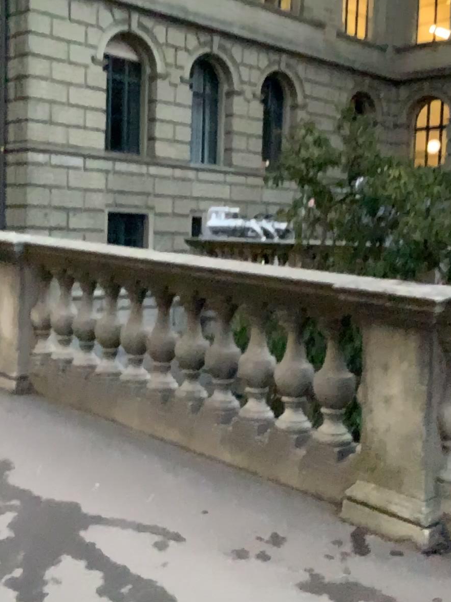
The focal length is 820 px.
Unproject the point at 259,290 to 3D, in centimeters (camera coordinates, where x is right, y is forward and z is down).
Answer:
(17, 420, -5)

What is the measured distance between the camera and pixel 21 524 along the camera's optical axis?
11.4ft

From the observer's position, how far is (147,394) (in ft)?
15.9

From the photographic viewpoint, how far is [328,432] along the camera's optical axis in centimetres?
399

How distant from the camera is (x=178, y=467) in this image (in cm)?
428

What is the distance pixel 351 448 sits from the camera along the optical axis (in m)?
3.94

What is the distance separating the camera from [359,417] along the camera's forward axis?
388cm

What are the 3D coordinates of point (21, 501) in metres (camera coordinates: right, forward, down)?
(-0.92, 3.72, 0.90)

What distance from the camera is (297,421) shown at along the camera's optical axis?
410 centimetres

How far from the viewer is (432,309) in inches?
131

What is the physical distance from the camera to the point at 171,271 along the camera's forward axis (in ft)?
15.2

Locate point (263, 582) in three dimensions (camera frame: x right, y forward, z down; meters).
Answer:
(0.14, 3.06, 1.04)
